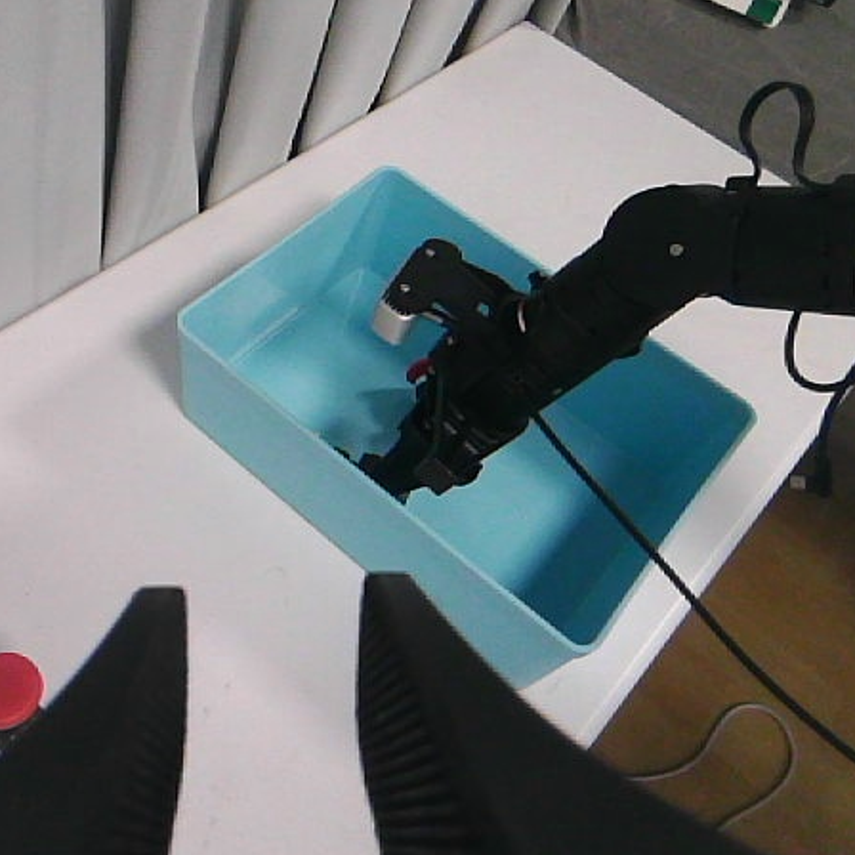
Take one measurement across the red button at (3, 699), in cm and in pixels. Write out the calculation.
True size ≈ 3.7 cm
Edge pixels: (3, 653), (3, 729)
Size in pixels = 729 - 653 = 76 px
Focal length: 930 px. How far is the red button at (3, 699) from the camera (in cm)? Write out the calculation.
Distance = focal length × true size / size in pixels = 930 × 3.7 / 76 = 45.3 cm
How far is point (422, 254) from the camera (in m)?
0.516
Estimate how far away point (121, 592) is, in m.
0.597
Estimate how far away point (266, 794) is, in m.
0.542
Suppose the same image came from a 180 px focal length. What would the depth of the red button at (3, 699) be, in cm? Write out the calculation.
Distance = focal length × true size / size in pixels = 180 × 3.7 / 76 = 8.8 cm
